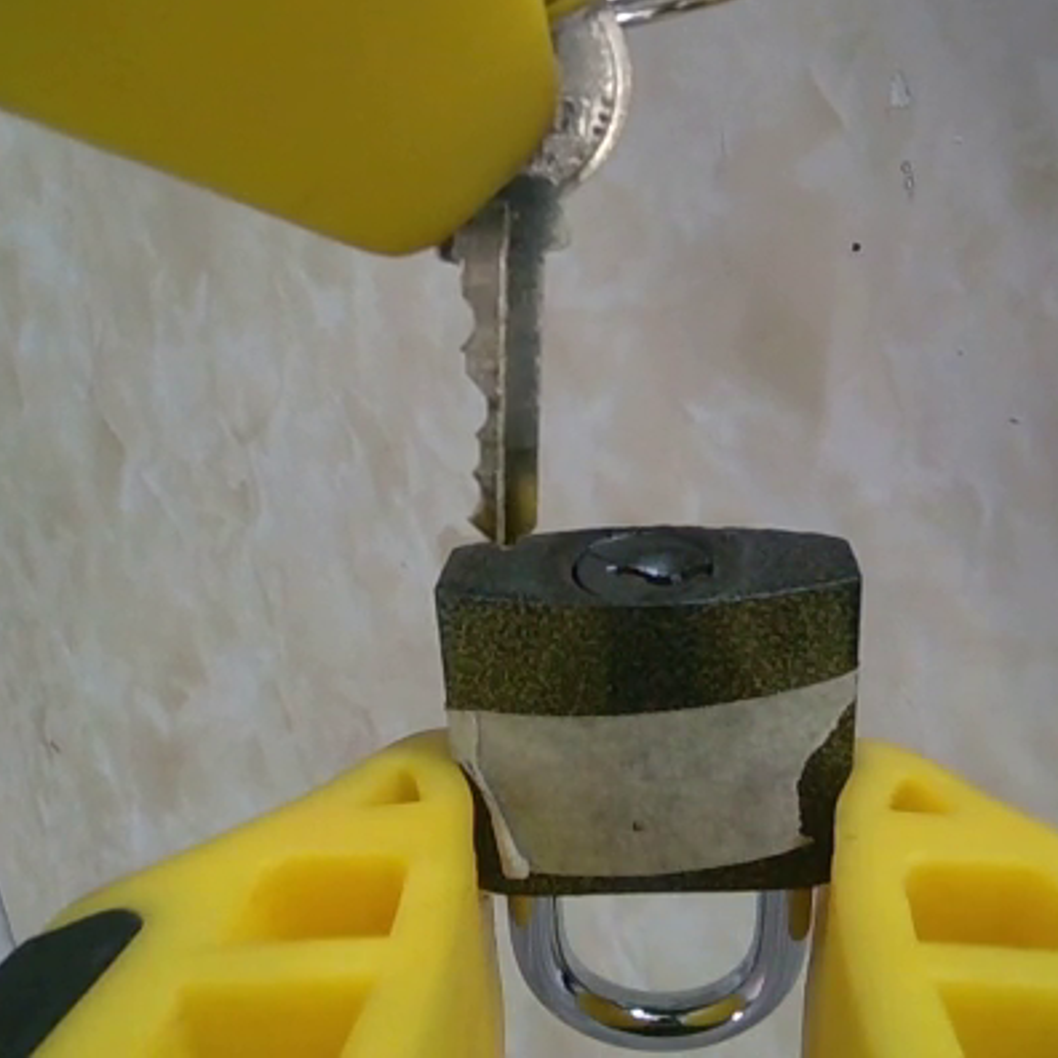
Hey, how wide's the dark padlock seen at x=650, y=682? 3.1 cm
